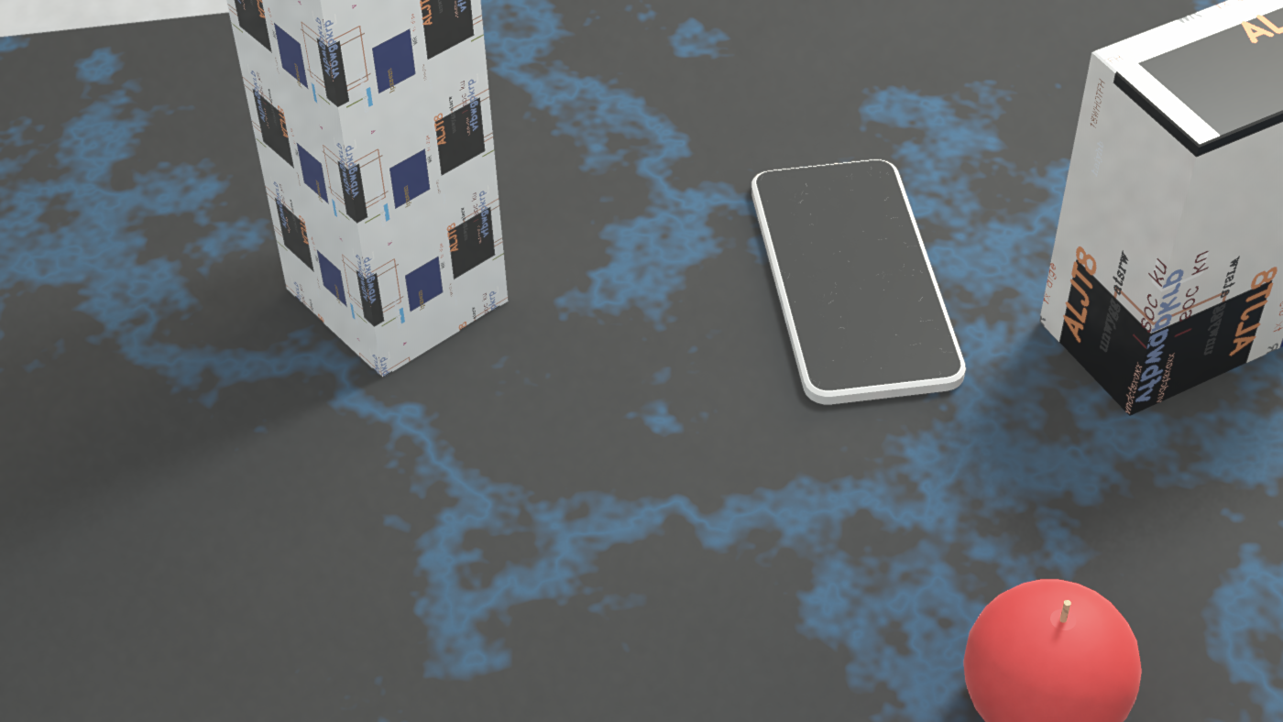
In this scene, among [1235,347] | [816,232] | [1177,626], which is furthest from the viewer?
[816,232]

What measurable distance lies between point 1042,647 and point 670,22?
1.484 ft

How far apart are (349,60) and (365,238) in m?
0.088

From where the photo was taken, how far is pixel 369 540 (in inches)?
31.00

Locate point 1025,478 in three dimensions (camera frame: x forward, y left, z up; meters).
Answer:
(0.804, -0.159, -0.049)

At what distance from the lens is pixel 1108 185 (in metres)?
0.777

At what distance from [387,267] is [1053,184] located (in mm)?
327

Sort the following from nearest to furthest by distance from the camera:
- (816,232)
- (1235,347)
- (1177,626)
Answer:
(1177,626)
(1235,347)
(816,232)

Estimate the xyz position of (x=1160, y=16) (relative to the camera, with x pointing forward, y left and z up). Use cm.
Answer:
(101.3, -27.0, 17.9)

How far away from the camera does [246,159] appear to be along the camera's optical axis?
94.7cm

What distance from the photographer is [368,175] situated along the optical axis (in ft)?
2.521

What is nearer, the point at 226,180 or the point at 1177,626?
the point at 1177,626

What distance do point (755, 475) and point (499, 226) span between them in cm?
15.5

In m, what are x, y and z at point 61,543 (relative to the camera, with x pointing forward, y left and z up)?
(0.788, 0.235, -0.074)

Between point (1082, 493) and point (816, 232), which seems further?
point (816, 232)

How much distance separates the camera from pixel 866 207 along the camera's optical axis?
90.5 centimetres

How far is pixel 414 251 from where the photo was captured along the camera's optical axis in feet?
2.670

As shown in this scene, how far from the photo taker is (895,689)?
736 mm

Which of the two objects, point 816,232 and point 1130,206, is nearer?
point 1130,206

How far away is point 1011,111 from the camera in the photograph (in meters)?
0.964

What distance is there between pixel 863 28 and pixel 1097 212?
0.255m

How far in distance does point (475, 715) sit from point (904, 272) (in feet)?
0.948

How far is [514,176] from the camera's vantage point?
3.071 ft
